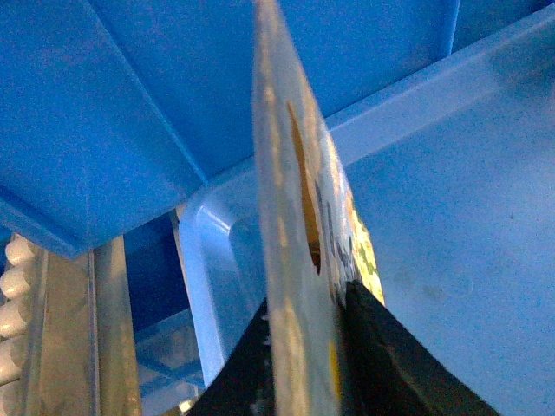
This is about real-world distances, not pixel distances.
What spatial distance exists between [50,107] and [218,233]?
11.4 cm

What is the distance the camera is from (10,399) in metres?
0.23

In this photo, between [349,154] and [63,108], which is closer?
[63,108]

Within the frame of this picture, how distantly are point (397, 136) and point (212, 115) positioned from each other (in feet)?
0.42

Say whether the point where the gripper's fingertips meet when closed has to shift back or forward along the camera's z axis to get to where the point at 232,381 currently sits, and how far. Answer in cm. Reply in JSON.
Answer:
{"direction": "back", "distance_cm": 3.8}

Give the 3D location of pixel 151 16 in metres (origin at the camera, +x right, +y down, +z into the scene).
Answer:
(-0.058, -0.087, 0.151)

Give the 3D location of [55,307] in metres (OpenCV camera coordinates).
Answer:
(-0.174, 0.070, 0.260)

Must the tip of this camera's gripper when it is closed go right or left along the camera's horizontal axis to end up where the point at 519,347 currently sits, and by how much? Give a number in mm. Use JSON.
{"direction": "right", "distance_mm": 103}

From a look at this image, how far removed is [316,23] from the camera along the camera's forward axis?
187mm

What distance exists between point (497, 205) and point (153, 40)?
0.667ft

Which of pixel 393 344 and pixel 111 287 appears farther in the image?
pixel 111 287

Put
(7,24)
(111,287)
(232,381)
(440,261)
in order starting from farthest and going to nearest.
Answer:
(111,287) > (440,261) > (7,24) > (232,381)

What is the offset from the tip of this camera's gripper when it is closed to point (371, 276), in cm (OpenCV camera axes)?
(3.5, 0.9, 7.7)

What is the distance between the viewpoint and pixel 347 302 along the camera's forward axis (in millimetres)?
92

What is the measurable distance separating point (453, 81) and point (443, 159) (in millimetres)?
55

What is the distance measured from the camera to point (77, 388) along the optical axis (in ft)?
0.78

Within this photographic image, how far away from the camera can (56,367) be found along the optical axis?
0.24 metres

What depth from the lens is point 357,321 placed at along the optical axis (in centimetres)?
8.3

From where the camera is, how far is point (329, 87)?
220mm

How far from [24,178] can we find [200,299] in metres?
0.12

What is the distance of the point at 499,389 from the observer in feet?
0.52

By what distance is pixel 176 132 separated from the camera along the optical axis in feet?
0.66

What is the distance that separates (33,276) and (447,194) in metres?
0.32

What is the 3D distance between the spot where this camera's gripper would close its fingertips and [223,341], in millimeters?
102

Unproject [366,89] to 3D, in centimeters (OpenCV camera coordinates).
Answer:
(5.3, -8.3, 23.1)

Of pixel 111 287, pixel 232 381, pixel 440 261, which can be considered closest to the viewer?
pixel 232 381

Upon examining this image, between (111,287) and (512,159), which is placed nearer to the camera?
(512,159)
